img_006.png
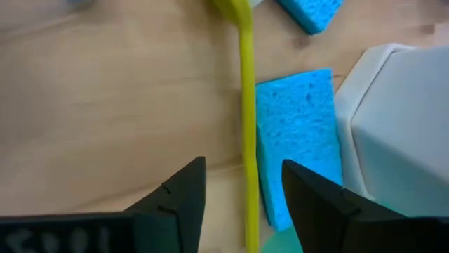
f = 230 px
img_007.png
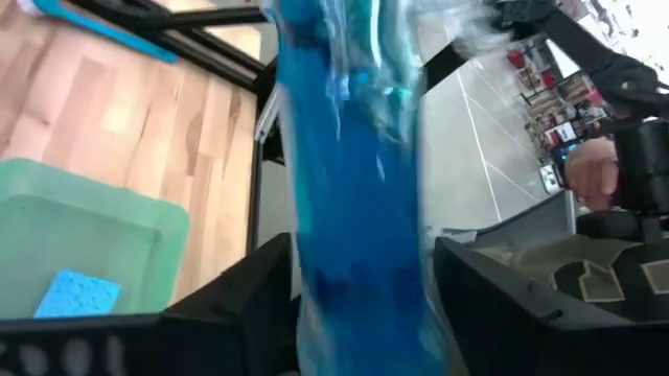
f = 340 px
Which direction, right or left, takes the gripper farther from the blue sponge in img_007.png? right
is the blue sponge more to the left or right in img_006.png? right
